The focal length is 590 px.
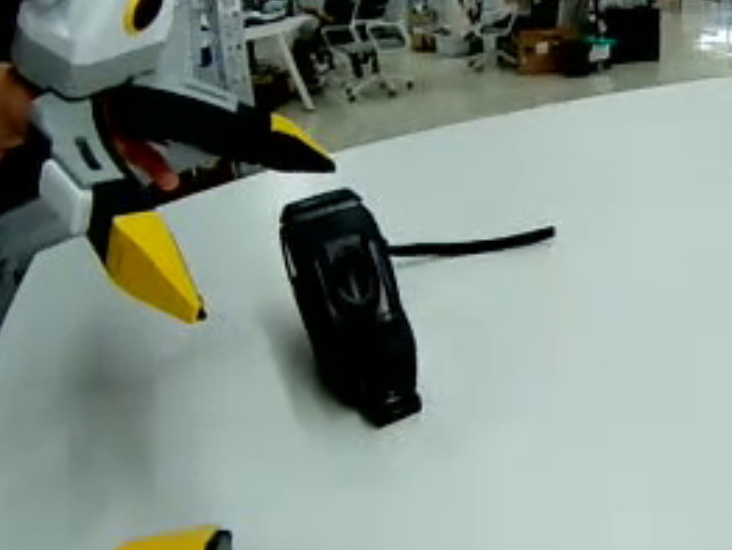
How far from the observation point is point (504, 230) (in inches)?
16.46

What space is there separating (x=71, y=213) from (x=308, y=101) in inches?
175.71

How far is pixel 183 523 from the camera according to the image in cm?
23.6

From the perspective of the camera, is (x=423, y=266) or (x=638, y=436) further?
(x=423, y=266)

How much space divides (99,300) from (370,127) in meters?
3.503

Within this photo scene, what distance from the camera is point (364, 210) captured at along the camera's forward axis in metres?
0.273

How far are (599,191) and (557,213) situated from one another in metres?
0.056

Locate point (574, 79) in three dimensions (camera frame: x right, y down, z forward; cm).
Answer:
(155.2, -153.9, 421.6)

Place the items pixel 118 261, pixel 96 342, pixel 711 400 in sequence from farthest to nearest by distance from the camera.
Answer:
pixel 96 342 → pixel 711 400 → pixel 118 261

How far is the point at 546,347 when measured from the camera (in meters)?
0.291

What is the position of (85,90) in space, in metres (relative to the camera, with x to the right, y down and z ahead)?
(-0.141, -0.082, 0.252)

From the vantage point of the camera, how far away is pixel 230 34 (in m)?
0.991

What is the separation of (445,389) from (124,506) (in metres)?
0.169

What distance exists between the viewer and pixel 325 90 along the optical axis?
192.13 inches

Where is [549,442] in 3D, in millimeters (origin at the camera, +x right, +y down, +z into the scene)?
(74, 72, 234)

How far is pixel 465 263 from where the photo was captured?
0.383 metres

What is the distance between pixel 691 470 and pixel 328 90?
195.73 inches

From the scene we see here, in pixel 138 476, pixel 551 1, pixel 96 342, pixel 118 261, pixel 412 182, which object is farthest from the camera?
pixel 551 1

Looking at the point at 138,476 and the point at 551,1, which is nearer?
the point at 138,476

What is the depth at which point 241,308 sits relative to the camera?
387 millimetres

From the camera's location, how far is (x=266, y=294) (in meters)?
0.398

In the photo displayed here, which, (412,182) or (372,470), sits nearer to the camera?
(372,470)
